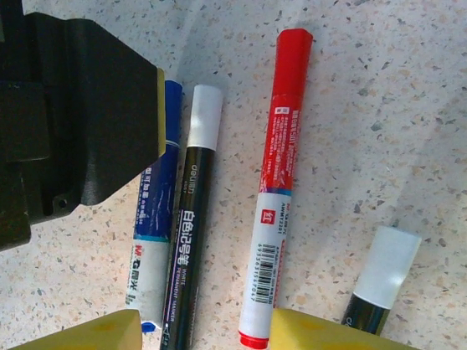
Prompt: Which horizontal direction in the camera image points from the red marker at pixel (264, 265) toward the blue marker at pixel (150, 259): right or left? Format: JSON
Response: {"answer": "left"}

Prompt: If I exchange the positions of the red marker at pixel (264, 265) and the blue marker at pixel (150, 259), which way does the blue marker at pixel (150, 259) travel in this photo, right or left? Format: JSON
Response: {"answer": "right"}

